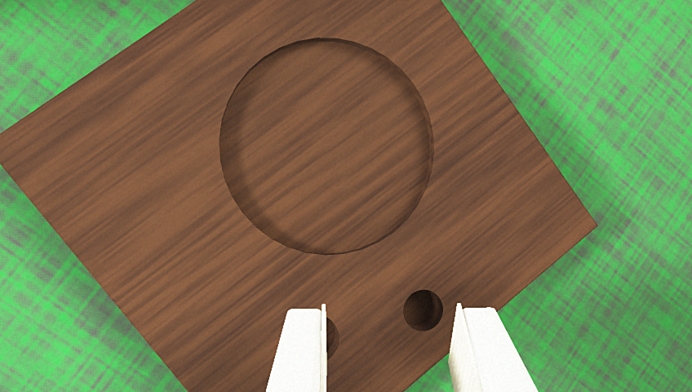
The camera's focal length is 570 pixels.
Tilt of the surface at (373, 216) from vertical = 90°
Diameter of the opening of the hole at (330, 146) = 0.049 m
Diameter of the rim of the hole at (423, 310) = 0.010 m
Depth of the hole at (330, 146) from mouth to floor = 0.003 m
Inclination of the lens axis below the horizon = 80°
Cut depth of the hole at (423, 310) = 0.008 m
